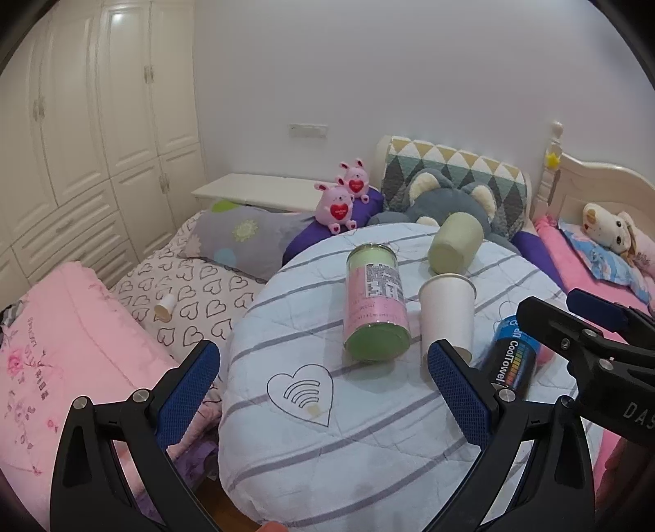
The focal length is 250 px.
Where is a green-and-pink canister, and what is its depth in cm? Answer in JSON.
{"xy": [376, 325], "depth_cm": 21.5}
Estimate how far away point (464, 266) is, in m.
0.337
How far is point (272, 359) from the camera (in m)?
0.246
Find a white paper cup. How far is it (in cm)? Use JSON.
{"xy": [446, 298], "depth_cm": 24.1}
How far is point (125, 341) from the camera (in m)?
0.484
